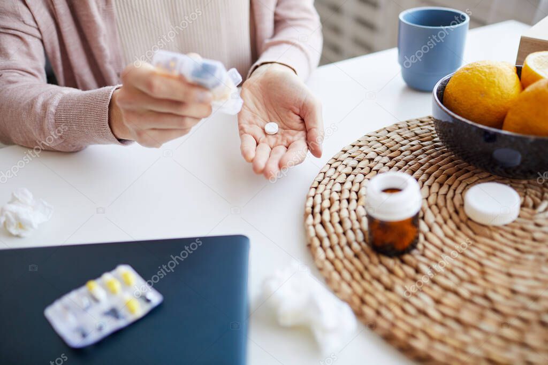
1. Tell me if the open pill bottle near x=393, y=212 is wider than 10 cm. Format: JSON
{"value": false}
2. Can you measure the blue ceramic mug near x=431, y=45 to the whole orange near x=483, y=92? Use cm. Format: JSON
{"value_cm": 19.0}
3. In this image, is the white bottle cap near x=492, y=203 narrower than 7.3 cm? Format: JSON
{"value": true}
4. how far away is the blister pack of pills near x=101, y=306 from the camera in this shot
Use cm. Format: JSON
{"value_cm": 51.5}
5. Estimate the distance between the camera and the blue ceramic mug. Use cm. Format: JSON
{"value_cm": 76.5}
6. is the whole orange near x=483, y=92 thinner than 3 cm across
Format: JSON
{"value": false}
